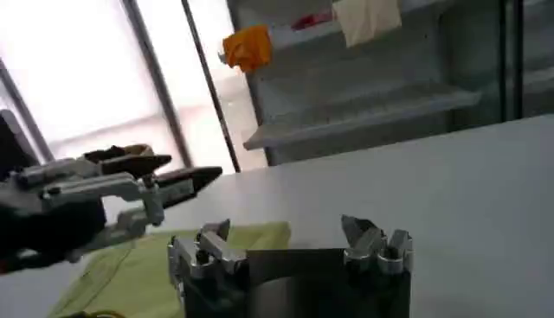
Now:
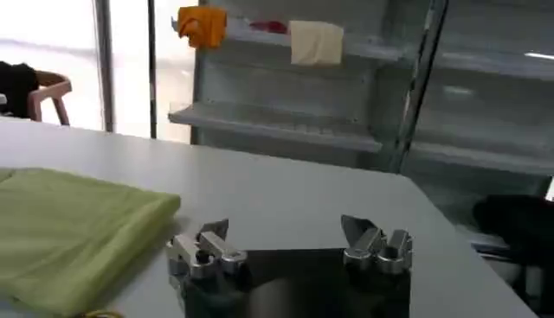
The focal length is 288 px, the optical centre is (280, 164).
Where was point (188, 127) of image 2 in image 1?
[262, 150]
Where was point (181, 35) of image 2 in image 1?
[232, 66]
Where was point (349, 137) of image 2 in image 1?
[437, 99]
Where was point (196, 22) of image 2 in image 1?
[242, 46]
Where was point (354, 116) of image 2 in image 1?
[429, 76]
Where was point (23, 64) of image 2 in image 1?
[113, 146]
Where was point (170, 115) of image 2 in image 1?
[244, 144]
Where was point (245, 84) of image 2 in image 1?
[302, 88]
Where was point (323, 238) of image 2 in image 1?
[522, 220]
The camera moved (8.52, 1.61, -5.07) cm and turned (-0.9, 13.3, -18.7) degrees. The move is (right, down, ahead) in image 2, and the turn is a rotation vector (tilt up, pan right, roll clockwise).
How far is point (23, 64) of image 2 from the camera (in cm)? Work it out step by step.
In image 1: (113, 146)
Lens distortion: small
Corrected for the turn = (113, 146) rotated by (0.9, -13.3, 18.7) degrees = (28, 63)
Parallax in x = 28 - 23 = 5 px, too small to triangulate
Estimated depth ≈ 165.9 cm
